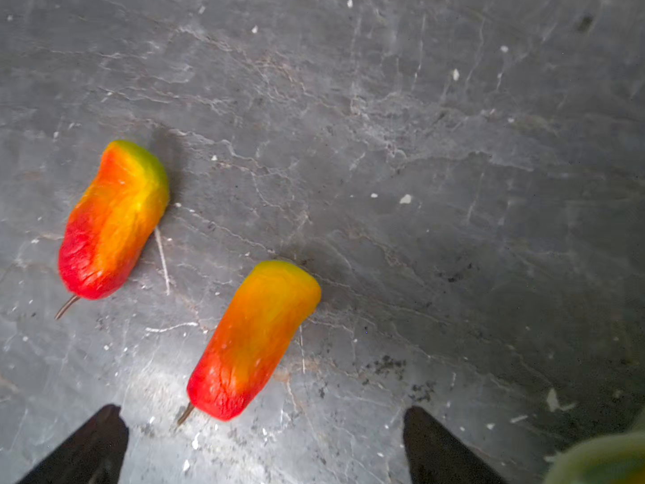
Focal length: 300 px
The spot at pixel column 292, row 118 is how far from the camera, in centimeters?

18 cm

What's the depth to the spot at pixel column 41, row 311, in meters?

0.16 m

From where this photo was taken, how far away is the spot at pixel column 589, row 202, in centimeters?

17 cm

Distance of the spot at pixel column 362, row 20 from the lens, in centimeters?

18 cm

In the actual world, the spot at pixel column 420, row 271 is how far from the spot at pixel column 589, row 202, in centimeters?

8 cm

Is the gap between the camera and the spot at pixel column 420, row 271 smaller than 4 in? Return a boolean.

false

